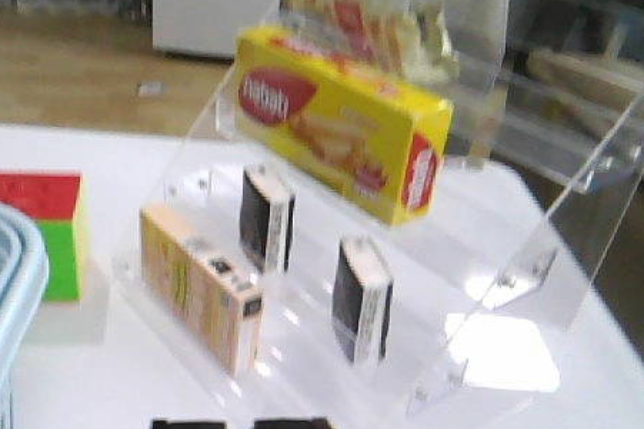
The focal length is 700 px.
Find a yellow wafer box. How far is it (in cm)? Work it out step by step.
Location: (363, 128)
Opposite edges: (311, 172), (361, 62)
Apparent size = sqrt((361 - 311)**2 + (172 - 62)**2) = 121 px
True size ~ 8.7 cm
Distance from the camera = focal length * true size / apparent size = 700 * 8.7 / 121 = 50.3 cm
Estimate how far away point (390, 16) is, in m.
0.476
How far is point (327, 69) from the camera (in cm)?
49.9
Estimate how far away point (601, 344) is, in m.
0.643
